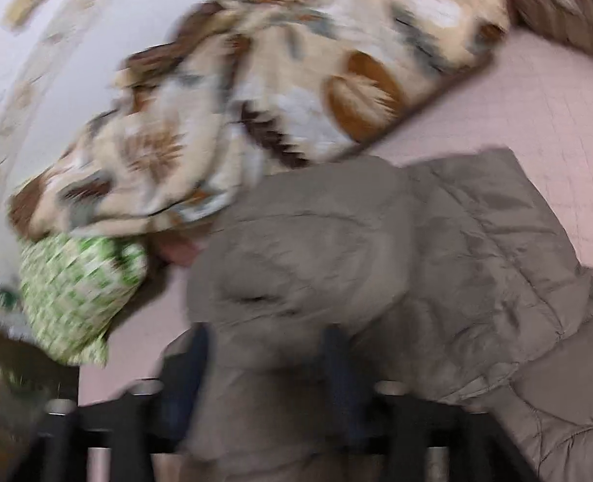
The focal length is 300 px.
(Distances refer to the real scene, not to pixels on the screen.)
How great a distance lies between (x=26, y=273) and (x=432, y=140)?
0.925 meters

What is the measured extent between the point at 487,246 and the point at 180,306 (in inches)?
19.85

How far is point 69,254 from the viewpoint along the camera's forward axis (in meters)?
0.416

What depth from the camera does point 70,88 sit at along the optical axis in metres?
0.488

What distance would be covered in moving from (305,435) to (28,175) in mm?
926

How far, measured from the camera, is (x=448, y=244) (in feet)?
0.702

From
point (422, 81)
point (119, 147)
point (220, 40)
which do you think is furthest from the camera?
point (119, 147)

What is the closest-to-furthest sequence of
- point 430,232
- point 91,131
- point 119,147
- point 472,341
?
point 472,341 < point 430,232 < point 119,147 < point 91,131

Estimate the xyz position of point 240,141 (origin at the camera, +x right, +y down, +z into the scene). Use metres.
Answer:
(-0.078, -0.144, 0.404)

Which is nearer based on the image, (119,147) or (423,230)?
(423,230)

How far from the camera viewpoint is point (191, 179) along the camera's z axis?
0.419 meters

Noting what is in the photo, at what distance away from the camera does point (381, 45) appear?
1.062 feet

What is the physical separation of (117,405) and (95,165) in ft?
1.821

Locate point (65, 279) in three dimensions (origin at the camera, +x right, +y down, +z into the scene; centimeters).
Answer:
(-42.2, 6.8, 42.4)

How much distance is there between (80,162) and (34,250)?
25.0 cm

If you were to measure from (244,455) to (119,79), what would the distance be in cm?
65.7

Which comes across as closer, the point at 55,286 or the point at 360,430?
the point at 360,430

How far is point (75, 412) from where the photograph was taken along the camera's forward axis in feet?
0.177

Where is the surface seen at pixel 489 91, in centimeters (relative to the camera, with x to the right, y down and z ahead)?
(29.5, -22.4, 33.7)

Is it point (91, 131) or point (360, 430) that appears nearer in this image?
point (360, 430)

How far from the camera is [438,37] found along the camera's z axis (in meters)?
0.304

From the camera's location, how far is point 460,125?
347mm

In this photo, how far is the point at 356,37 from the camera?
0.331 metres
